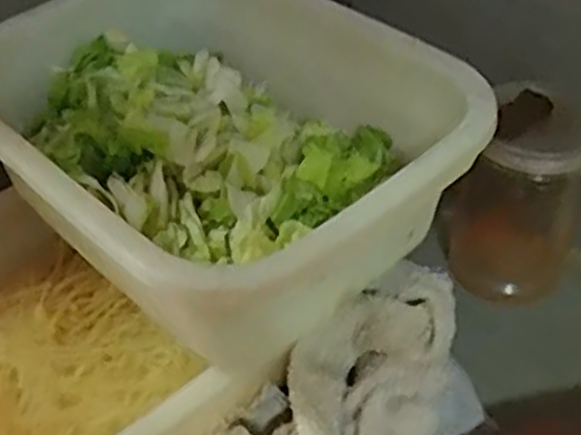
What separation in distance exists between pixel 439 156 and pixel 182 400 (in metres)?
0.180

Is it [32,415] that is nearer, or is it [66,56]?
[32,415]

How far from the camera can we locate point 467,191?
577mm

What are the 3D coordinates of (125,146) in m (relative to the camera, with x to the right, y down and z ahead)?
(-0.095, -0.041, 0.462)

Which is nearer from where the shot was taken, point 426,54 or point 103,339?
point 426,54

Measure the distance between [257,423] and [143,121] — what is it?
201mm

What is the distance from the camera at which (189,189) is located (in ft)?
1.525

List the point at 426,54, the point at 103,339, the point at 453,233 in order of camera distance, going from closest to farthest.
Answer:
the point at 426,54, the point at 103,339, the point at 453,233

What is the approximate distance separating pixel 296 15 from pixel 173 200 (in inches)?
6.07

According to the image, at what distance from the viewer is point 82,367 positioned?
1.624ft

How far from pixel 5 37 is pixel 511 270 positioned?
372mm

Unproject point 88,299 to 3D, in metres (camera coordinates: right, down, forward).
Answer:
(-0.134, 0.055, 0.529)

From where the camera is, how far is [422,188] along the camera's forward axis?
1.283ft

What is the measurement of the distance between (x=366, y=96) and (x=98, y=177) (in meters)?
0.177

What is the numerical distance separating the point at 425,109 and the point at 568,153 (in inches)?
3.86

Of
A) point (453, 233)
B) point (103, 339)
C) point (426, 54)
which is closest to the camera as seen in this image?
point (426, 54)

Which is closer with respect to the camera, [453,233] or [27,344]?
[27,344]

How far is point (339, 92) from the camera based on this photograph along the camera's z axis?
531 mm

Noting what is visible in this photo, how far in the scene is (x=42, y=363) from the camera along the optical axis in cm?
49.0

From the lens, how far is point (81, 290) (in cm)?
53.4

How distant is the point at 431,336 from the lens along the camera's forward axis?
47.6cm

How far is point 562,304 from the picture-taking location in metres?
0.593

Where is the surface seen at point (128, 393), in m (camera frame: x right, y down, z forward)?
(-0.097, 0.106, 0.481)
